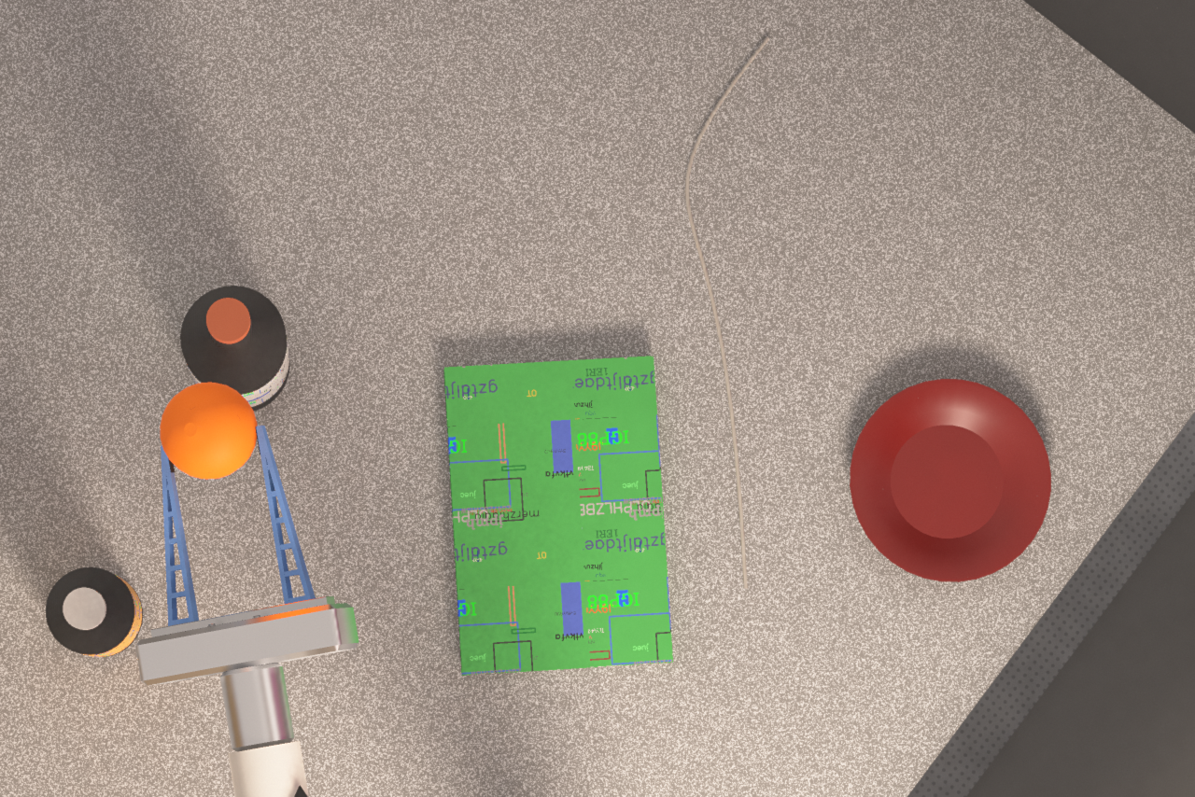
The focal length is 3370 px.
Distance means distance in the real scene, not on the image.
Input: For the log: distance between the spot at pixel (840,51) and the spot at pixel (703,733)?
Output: 0.55 meters
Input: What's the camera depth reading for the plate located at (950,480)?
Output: 2.64 meters
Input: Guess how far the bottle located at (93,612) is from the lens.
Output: 2.41 meters
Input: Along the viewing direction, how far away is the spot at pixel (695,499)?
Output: 2.63 meters
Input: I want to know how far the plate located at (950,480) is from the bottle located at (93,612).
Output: 0.68 meters
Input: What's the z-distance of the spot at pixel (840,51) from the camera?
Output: 2.67 meters
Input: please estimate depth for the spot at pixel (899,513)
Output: 2.63 meters
